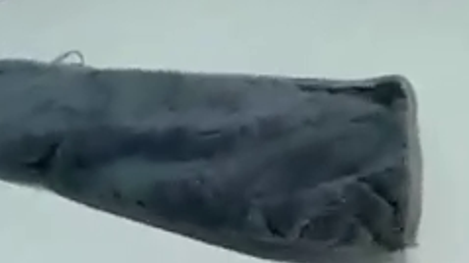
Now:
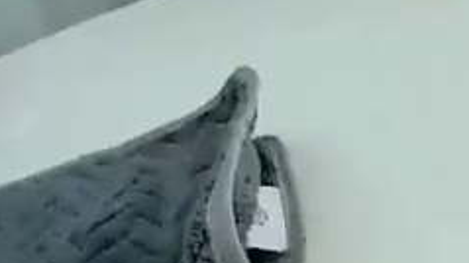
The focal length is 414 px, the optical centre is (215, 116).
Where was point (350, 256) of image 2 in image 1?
[442, 193]
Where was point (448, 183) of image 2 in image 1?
out of view
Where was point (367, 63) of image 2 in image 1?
out of view
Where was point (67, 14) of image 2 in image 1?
out of view
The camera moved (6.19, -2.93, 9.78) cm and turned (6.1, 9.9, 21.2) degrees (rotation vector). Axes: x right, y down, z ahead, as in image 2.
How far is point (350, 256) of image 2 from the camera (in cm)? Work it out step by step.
In image 1: (442, 193)
Lens distortion: too large to triangulate
Depth by eye: about 15.0 cm
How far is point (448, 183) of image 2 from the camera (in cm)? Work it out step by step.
In image 1: out of view, so can't triangulate
Depth by eye: about 16.1 cm
